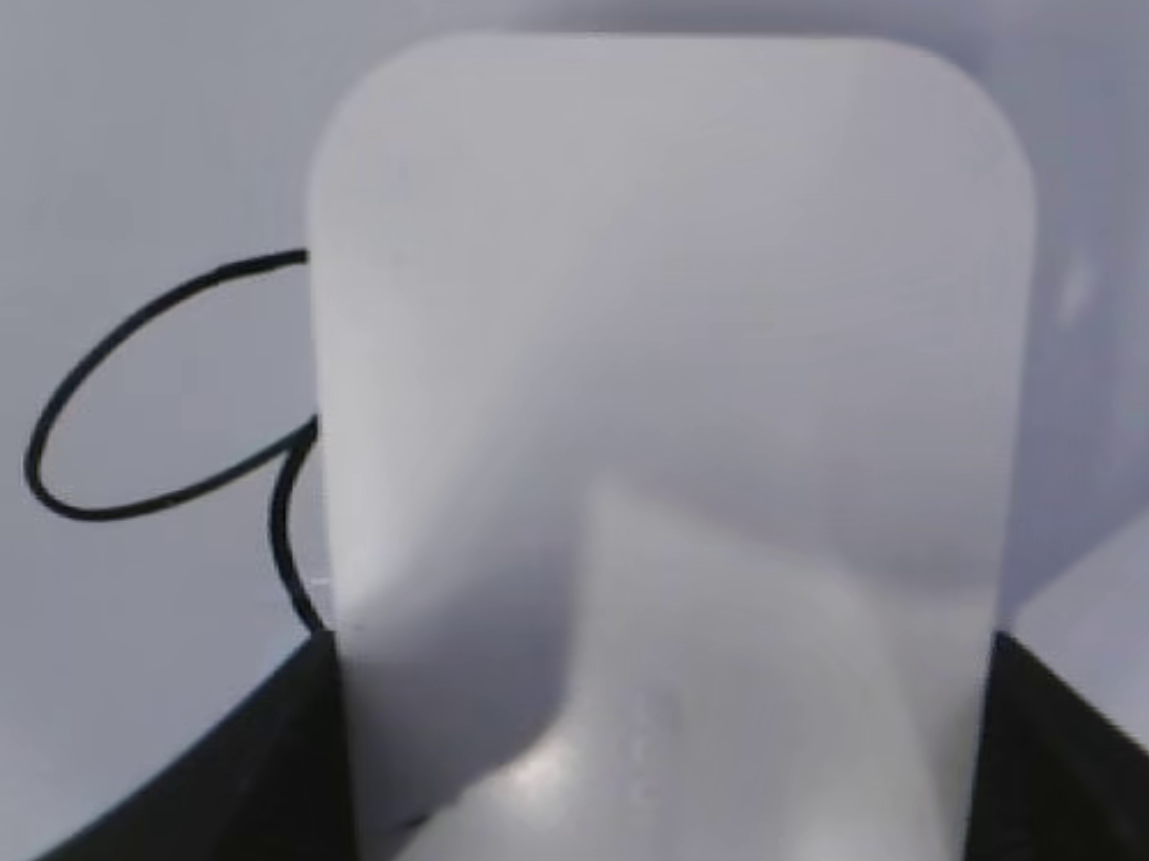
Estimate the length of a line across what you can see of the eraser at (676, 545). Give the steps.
Actual size ≈ 6.0 cm
Opposite edges: (330, 545), (1000, 545)
Size in the image = 1000 − 330 = 670 px
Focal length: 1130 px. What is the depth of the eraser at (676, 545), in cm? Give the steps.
Distance from the camera = focal length × actual size / size in the image = 1130 × 6.0 / 670 = 10.1 cm
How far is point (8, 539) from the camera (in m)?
0.142
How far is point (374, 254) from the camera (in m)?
0.095
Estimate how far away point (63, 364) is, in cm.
13.3
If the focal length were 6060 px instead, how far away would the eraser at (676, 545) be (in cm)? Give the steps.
Distance from the camera = focal length × actual size / size in the image = 6060 × 6.0 / 670 = 54.3 cm
